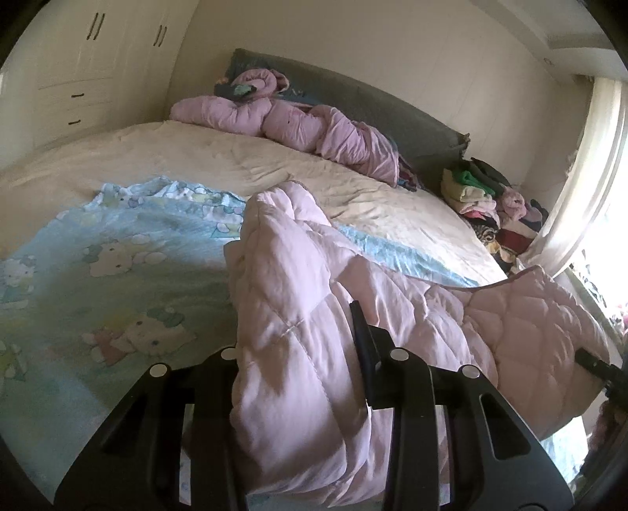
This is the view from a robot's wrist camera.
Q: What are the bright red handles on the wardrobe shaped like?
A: They're dark, not red, and bar-shaped.
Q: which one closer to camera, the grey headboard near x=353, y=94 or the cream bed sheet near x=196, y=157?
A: the cream bed sheet
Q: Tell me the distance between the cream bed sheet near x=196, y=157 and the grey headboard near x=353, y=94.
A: 147.4 centimeters
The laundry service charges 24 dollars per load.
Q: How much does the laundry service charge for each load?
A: It charges 24 dollars per load.
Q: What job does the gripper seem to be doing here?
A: It seems to be handling or folding a puffy quilted item.
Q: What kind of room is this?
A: It looks like a bedroom with built-in cupboards and a curtained window.
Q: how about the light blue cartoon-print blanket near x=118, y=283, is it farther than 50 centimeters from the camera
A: no
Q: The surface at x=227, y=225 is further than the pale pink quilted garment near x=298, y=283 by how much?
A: 28.8 centimeters
